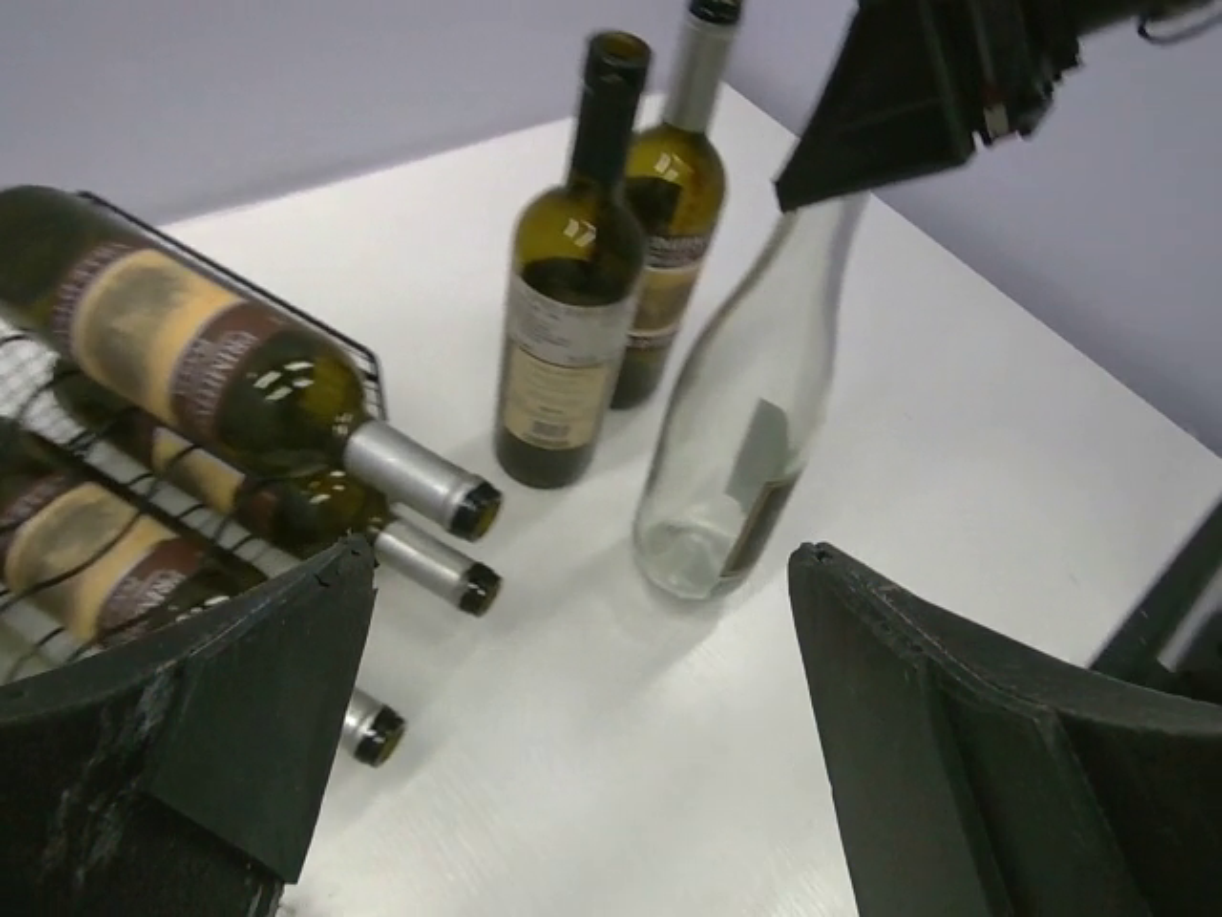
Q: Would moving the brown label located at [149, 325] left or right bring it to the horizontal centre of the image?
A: right
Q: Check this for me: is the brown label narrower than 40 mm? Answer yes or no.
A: no
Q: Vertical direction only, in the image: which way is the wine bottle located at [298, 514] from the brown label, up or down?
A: down
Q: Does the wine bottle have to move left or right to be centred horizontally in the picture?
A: right
